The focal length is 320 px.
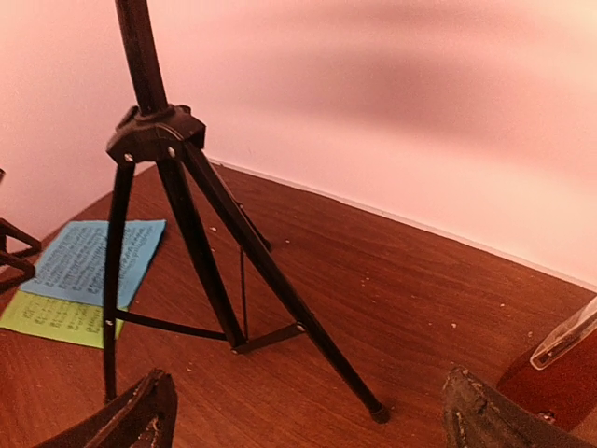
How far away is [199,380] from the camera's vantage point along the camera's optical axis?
323mm

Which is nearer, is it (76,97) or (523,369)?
(523,369)

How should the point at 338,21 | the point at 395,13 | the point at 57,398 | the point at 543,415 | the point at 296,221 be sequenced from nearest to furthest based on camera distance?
the point at 543,415 < the point at 57,398 < the point at 395,13 < the point at 338,21 < the point at 296,221

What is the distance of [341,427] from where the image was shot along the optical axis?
0.275 meters

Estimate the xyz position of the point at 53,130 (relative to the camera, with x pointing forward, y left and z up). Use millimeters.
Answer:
(547, 572, 211)

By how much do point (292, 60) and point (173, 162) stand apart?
1.356 feet

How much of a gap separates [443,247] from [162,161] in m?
0.428

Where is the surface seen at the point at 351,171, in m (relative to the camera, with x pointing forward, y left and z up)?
(0.557, -0.086, 0.091)

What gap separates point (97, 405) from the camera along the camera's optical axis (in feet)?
0.938

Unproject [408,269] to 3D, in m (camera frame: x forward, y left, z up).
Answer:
(0.439, -0.152, -0.068)

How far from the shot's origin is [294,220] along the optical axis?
0.546 metres

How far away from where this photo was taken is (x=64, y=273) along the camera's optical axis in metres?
0.465

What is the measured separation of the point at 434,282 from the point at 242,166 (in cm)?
49.0

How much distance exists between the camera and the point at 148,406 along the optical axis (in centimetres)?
7.5

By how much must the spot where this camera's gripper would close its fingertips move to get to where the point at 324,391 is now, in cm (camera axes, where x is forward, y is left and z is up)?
(21.7, -2.1, -12.8)

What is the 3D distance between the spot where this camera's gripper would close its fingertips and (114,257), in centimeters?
18.1

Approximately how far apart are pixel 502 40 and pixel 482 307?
357 mm

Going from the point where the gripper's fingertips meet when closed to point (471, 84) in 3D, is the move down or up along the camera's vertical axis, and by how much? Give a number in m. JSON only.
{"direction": "up", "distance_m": 0.244}

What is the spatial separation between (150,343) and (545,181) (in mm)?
591

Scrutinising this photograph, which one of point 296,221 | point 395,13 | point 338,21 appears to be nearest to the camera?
point 395,13

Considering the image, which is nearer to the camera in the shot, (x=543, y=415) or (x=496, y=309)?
(x=543, y=415)

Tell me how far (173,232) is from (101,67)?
0.471 m

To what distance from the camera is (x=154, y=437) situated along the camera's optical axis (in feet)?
0.251

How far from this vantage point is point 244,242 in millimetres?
193

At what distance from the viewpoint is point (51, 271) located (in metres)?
0.472

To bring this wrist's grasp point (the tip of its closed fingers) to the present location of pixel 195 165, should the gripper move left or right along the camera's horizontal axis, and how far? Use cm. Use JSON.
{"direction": "left", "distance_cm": 6.3}

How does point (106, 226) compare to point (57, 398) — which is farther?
point (106, 226)
